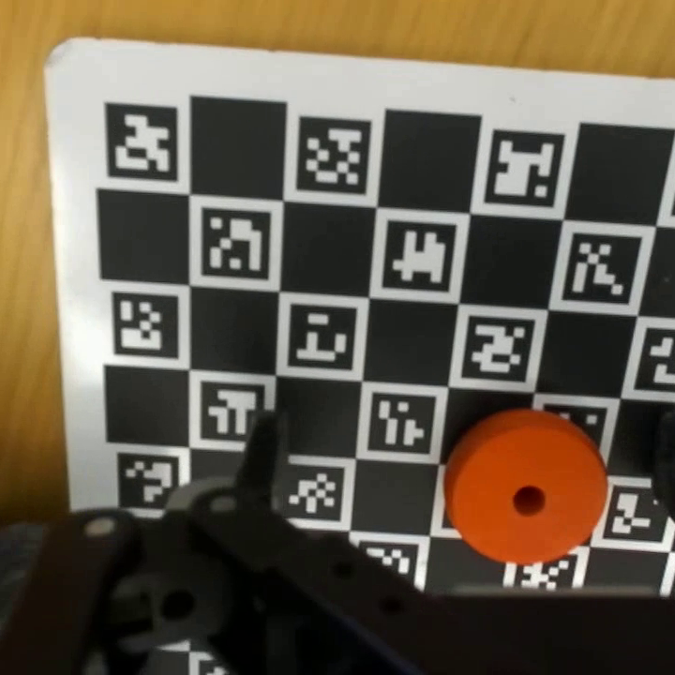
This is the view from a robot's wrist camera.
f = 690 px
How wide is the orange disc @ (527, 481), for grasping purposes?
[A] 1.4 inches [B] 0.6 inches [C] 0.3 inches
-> A
